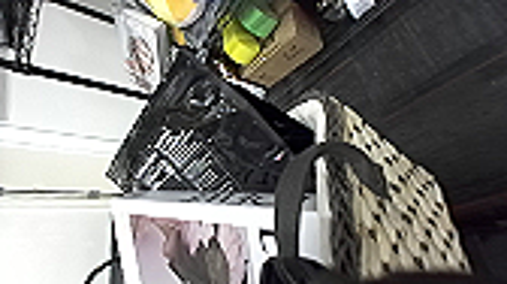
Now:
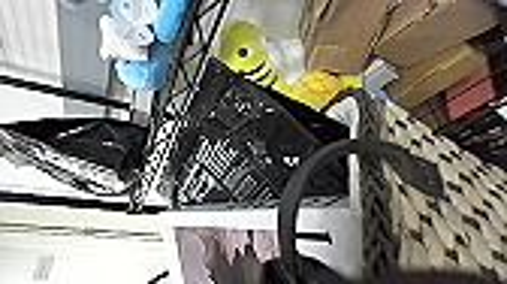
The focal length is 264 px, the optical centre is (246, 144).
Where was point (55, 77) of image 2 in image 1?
out of view
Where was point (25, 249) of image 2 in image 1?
out of view
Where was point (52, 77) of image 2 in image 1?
out of view
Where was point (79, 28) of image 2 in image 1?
out of view
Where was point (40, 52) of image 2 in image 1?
out of view
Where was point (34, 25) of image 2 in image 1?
out of view
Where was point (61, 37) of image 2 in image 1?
out of view
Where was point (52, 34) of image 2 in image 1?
out of view
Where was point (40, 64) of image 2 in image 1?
out of view
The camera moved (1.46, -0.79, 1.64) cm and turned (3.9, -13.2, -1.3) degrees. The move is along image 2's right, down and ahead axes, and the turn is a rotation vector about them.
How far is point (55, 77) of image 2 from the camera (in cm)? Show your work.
Same point in image 1: out of view, so can't triangulate
Estimated depth ~ 74.8 cm
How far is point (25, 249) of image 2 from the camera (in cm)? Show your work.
Same point in image 1: out of view, so can't triangulate
Estimated depth ~ 207.0 cm
